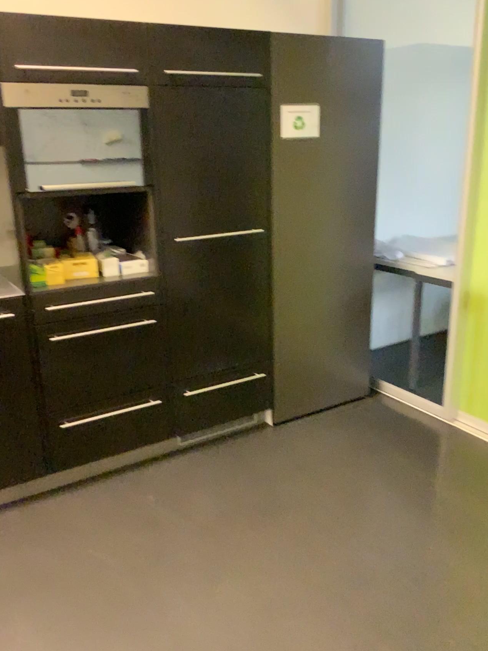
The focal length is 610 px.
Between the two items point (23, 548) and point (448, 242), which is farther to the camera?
point (448, 242)

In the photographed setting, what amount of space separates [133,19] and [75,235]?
3.52 feet

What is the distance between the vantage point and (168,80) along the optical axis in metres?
2.46

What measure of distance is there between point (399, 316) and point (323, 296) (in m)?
1.43

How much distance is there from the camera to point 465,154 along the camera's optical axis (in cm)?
285

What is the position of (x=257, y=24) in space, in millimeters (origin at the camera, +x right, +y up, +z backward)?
(73, 1607, -3273)

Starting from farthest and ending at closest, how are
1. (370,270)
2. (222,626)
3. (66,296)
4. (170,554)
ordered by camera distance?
1. (370,270)
2. (66,296)
3. (170,554)
4. (222,626)

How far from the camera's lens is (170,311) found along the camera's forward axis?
8.96ft

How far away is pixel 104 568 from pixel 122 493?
491 mm

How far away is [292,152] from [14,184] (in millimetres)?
1268

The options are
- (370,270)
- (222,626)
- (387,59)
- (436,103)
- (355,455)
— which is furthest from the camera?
(436,103)

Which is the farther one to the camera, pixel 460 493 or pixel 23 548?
pixel 460 493

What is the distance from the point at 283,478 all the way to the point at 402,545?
63 centimetres

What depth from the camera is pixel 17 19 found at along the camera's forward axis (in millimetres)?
2124

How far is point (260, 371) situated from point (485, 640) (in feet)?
5.17

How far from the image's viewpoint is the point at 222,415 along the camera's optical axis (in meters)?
3.05

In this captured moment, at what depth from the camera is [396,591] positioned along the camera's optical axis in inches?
80.4

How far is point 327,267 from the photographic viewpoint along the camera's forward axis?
10.4 ft

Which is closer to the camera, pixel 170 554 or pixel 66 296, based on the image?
pixel 170 554

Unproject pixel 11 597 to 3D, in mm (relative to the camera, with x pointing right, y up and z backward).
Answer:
(-772, -904, -2043)

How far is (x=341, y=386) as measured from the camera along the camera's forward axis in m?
3.44

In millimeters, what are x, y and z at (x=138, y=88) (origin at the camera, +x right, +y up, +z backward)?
(-412, 931, -2407)

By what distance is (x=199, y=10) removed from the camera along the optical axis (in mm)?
3104
